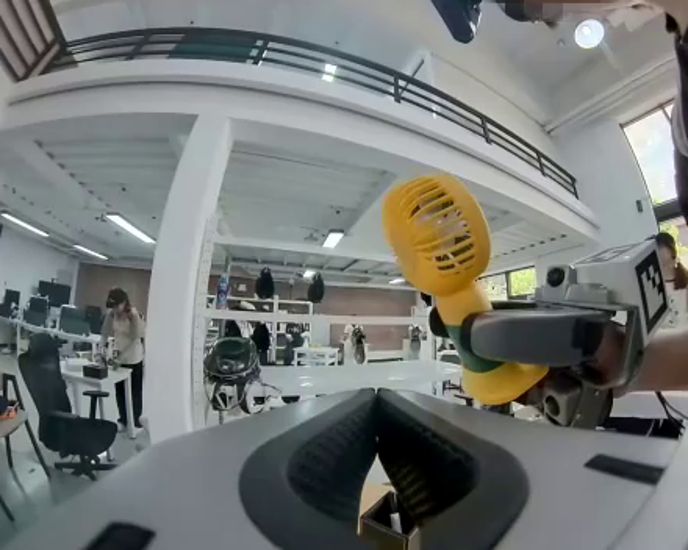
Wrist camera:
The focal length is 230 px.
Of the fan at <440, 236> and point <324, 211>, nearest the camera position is the fan at <440, 236>.
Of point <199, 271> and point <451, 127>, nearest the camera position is point <199, 271>.
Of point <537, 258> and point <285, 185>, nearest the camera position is point <285, 185>.
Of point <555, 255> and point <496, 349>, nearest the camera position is point <496, 349>.
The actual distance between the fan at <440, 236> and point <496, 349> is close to 0.07 meters.
